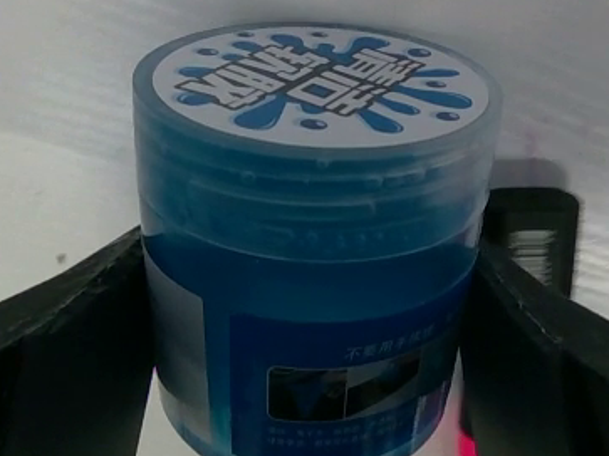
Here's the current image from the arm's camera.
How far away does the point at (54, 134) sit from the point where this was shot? I'd say 16.2 centimetres.
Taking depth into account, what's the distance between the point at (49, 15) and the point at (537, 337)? Around 12.3 centimetres.
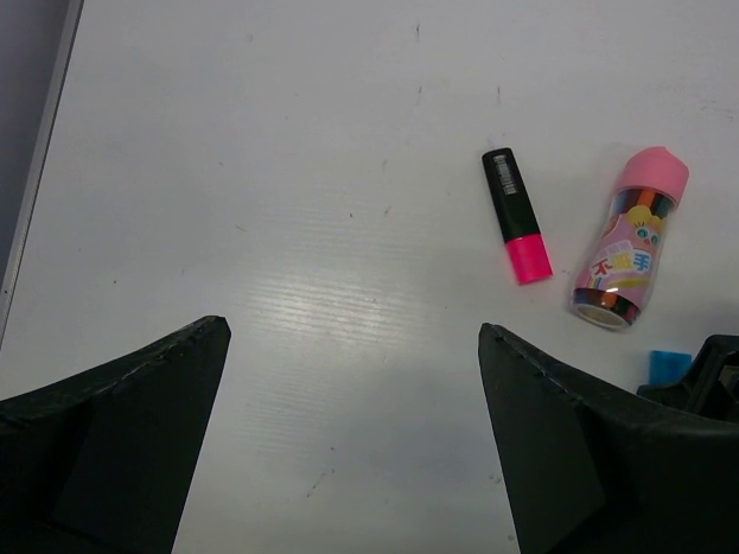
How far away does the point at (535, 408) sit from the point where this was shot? I'd say 9.8 centimetres.
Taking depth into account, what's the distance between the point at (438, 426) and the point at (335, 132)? Around 24.2 centimetres.
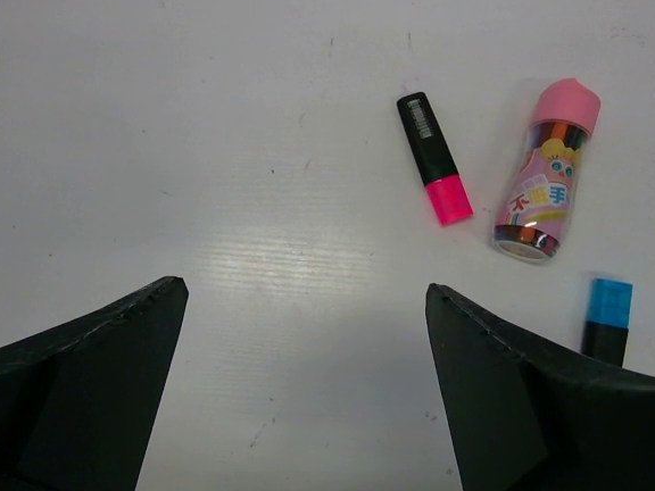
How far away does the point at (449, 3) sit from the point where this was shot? I'd say 36.7 centimetres.
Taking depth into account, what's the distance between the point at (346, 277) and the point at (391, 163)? Around 9.7 centimetres.
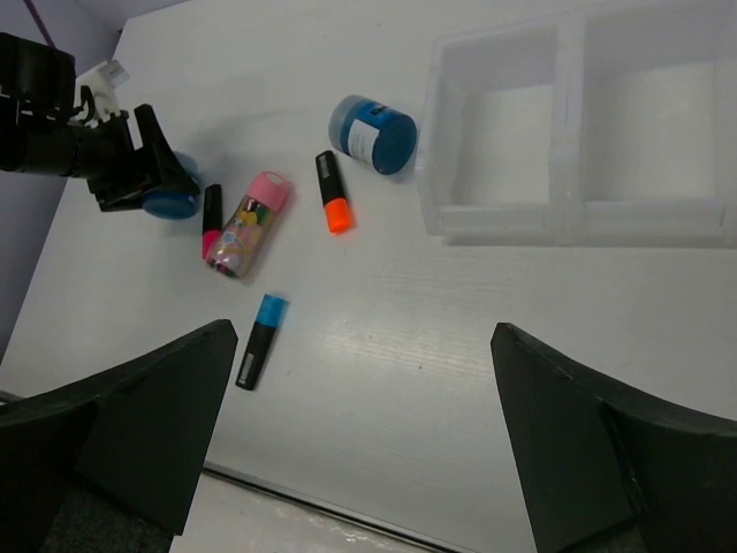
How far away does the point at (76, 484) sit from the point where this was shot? I'd say 7.4 centimetres.
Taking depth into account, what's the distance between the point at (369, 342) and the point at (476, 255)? Around 13.4 centimetres.
